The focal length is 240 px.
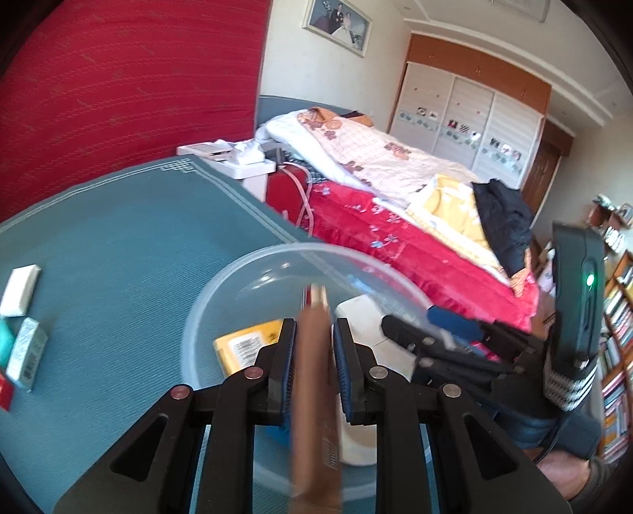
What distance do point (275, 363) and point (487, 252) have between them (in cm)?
121.5

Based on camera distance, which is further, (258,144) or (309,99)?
(309,99)

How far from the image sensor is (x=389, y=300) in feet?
0.799

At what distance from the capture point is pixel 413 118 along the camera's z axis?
10.148 ft

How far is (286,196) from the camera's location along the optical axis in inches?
43.95

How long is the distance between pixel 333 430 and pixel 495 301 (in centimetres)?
122.4

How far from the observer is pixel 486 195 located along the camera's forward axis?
102.8 cm

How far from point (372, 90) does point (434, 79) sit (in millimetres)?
1190

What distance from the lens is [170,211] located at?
0.307m

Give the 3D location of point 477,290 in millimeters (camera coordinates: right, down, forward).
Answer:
(800, 127, 964)

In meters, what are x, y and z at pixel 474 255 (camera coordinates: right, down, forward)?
(0.780, -0.041, 0.968)

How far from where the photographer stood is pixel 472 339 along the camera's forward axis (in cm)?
15.8

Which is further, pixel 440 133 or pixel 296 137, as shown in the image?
pixel 440 133

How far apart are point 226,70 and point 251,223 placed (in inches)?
51.73

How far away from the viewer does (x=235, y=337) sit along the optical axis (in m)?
0.131

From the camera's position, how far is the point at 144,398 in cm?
13.0

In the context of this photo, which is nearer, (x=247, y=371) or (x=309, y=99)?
(x=247, y=371)
